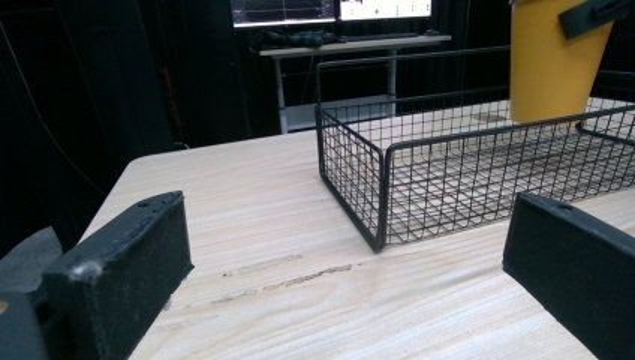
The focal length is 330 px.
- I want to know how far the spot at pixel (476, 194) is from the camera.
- Approximately 30.2 cm
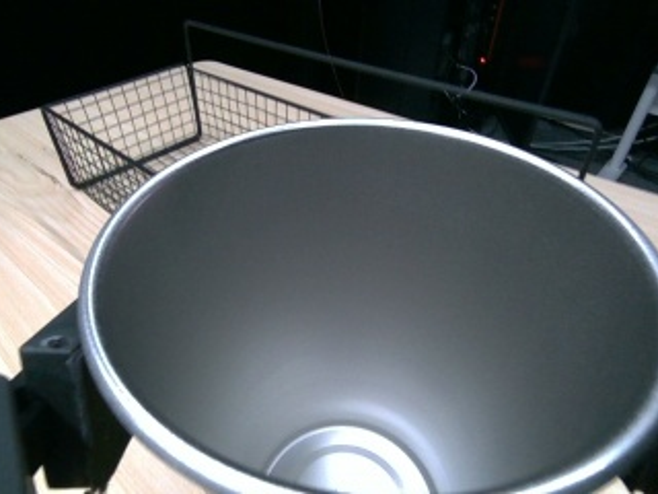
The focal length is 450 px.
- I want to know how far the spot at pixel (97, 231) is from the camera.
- Approximately 34.7 cm
